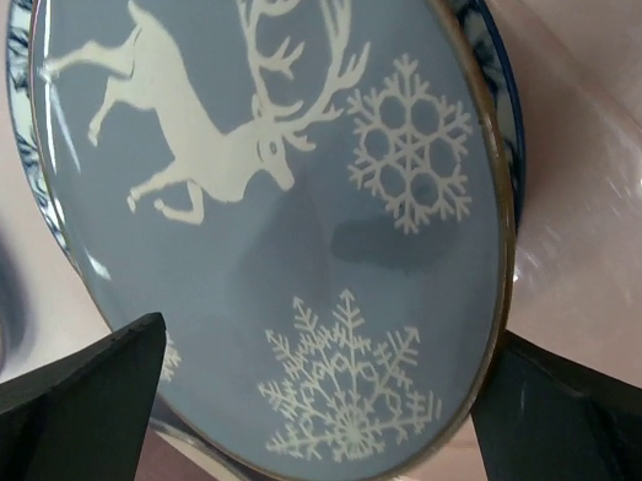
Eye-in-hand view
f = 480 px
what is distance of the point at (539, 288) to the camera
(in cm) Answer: 18.0 cm
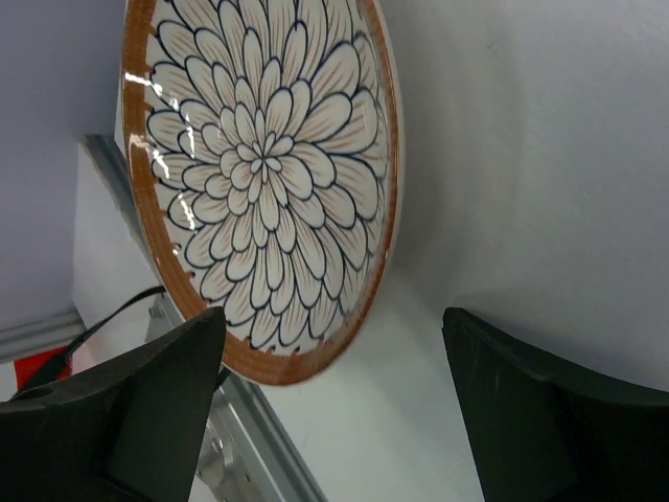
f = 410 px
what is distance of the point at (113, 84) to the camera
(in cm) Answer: 38.7 cm
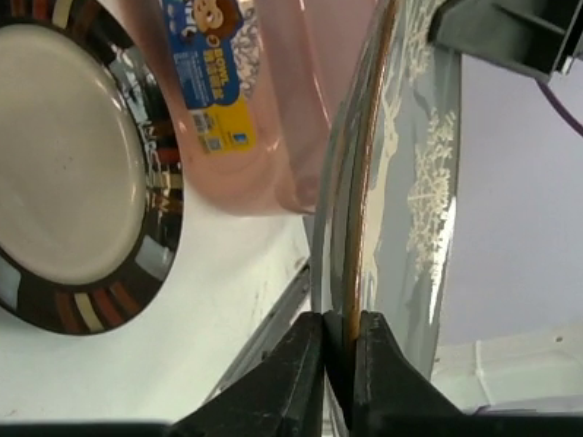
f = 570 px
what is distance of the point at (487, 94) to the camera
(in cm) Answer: 74.9 cm
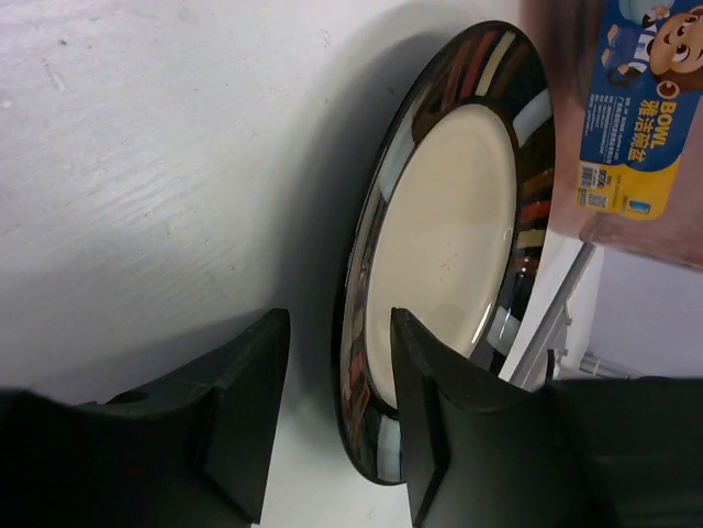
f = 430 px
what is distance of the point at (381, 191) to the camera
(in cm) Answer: 12.7 cm
